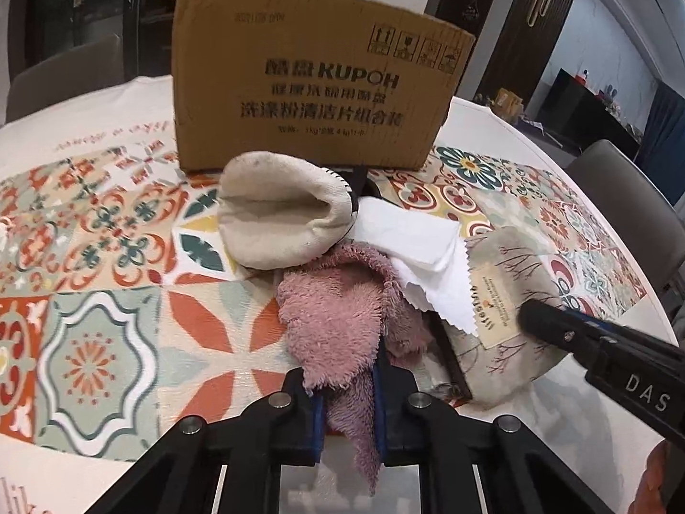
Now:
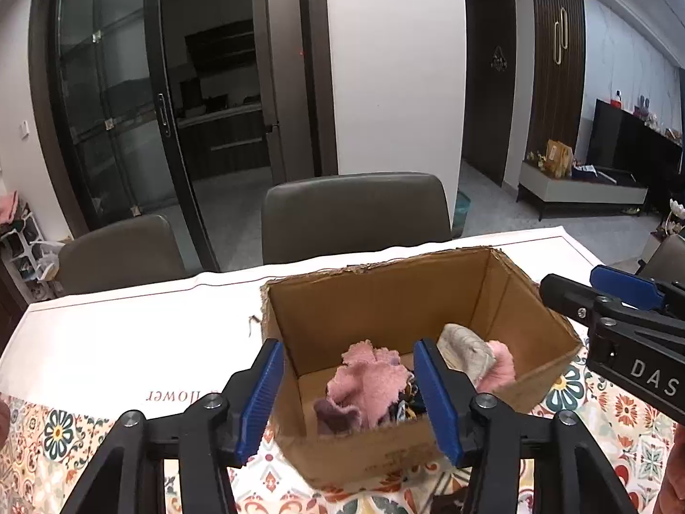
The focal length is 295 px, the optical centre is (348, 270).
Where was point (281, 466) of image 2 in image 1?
[157, 165]
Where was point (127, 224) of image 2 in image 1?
[83, 45]
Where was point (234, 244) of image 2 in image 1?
hidden
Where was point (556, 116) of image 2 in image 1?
[514, 70]
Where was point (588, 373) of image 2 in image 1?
[504, 177]
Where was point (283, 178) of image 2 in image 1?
hidden
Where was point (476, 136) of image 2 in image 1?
hidden
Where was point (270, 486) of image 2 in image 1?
[137, 180]
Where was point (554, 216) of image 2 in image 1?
hidden
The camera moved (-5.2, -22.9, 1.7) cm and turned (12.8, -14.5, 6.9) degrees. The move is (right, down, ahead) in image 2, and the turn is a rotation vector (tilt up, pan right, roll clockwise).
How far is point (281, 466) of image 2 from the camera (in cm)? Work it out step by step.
In image 1: (157, 165)
Lens distortion: too large to triangulate
Depth ≈ 25.1 cm
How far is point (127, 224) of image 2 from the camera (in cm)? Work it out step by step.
In image 1: (83, 45)
Lens distortion: too large to triangulate
Depth ≈ 48.2 cm
